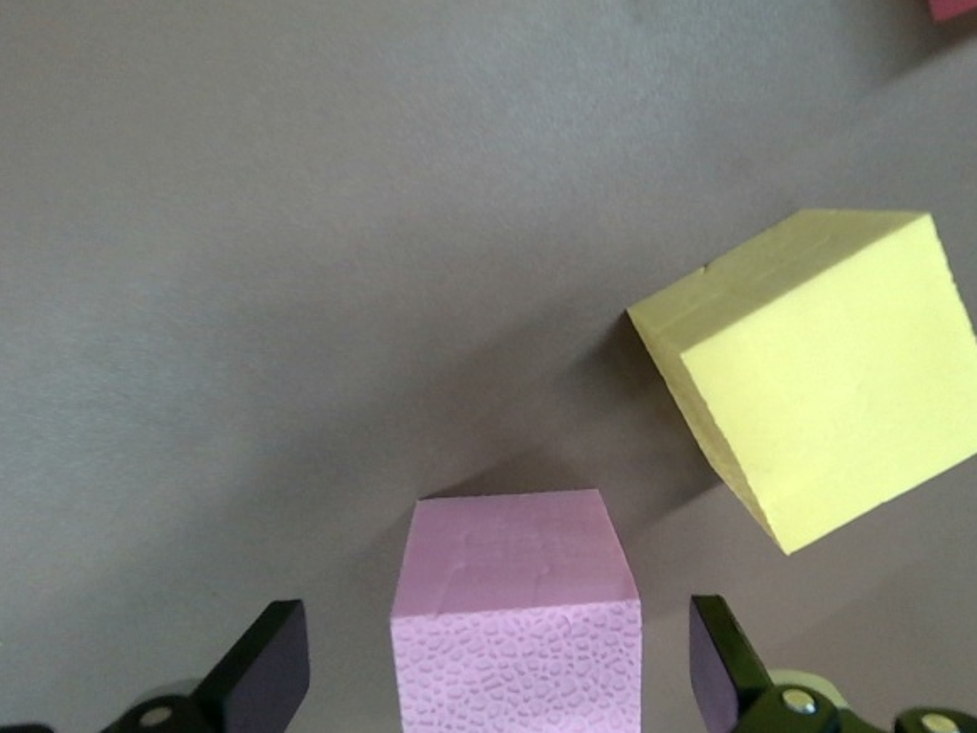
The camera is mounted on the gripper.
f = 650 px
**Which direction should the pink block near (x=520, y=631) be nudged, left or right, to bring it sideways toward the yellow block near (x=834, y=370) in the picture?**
right

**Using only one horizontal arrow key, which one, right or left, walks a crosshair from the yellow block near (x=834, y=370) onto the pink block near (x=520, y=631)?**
left

